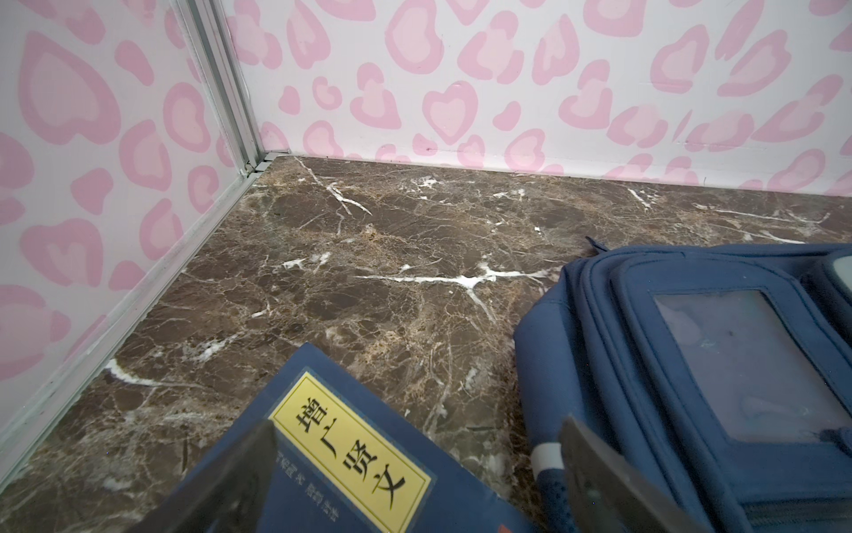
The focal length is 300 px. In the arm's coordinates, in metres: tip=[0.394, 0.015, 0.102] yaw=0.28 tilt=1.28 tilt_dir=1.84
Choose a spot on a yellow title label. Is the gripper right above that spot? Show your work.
Yellow title label: pixel (368, 469)
Spot straight below the gripper: (405, 501)
Error right in the picture ≈ -0.020 m
Error up in the picture ≈ 0.013 m
Picture right, in the arm's axes = (cos(yaw), sin(yaw)) = (cos(0.28), sin(0.28)) = (0.961, 0.276)
Picture up, in the arm's axes = (-sin(yaw), cos(yaw)) = (-0.276, 0.961)
Move = error right × picture right + error up × picture up = -0.020 × (0.961, 0.276) + 0.013 × (-0.276, 0.961) = (-0.023, 0.007) m
New position = tip + move = (0.394, 0.015) + (-0.023, 0.007) = (0.371, 0.022) m
Distance to move = √((-0.023)² + 0.007²) = 0.024 m
Lined up (within 0.02 m)? 0.024 ≥ 0.02, so no
